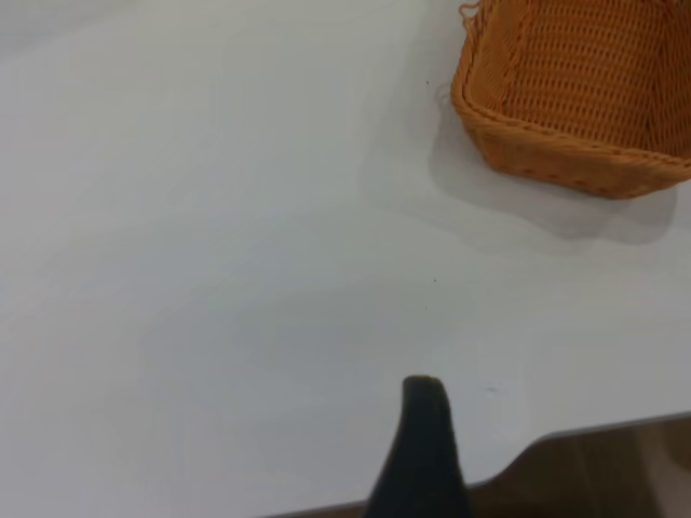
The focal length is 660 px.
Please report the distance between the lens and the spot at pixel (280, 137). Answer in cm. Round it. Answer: 59 cm, roughly.
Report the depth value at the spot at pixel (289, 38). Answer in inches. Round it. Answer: I'd estimate 25 in.
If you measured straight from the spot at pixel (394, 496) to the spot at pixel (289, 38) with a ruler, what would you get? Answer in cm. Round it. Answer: Somewhere around 61 cm.
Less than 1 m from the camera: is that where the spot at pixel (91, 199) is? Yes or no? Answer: yes
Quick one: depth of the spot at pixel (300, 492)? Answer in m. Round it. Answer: Depth: 0.45 m.
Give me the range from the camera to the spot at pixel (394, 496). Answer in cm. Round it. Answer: 9 cm.
